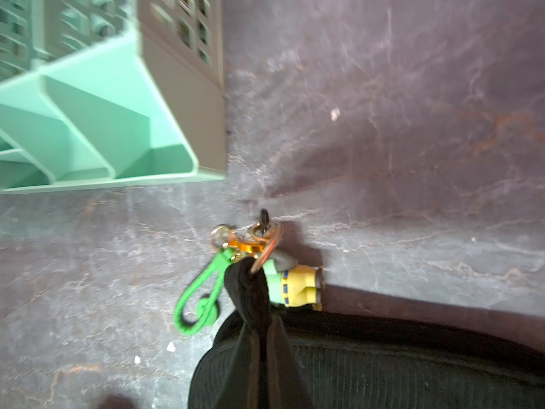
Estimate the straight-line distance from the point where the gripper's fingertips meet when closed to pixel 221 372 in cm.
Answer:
9.0

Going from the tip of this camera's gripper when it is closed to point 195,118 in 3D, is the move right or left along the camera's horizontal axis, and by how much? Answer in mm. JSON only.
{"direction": "left", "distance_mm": 48}

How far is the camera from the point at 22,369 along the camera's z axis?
294 millimetres

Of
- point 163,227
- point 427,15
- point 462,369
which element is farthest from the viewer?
point 163,227

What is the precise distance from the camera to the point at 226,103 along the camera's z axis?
0.635ft

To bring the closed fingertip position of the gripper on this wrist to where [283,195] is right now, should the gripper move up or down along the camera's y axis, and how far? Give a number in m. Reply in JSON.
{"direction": "up", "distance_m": 0.056}

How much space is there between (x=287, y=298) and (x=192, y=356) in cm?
12.1

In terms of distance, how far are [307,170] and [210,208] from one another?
89 mm

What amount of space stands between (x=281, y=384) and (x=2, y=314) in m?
0.469

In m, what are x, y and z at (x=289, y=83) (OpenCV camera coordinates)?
(0.012, -0.087, 0.177)

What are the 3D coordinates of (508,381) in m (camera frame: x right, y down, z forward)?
(0.118, 0.083, 0.124)

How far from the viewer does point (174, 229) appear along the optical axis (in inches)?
8.39

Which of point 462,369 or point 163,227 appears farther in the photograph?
point 163,227

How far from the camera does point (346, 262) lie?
0.550 feet

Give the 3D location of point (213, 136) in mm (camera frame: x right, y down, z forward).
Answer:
(-46, -49, 174)

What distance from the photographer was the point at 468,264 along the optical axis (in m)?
0.147

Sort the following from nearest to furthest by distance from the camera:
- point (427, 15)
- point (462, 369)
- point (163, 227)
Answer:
1. point (462, 369)
2. point (427, 15)
3. point (163, 227)

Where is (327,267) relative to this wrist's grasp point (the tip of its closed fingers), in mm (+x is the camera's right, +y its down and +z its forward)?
(44, -6, 76)

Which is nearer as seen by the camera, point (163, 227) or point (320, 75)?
point (320, 75)

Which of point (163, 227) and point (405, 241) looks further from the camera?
point (163, 227)

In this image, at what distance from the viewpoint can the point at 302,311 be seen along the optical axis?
0.548ft

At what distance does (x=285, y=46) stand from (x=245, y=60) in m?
0.034

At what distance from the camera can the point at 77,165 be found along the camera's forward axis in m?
0.214

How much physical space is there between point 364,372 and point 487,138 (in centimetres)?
14.7

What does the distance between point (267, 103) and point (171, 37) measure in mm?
77

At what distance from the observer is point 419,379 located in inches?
5.19

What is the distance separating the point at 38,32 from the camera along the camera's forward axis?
0.443 ft
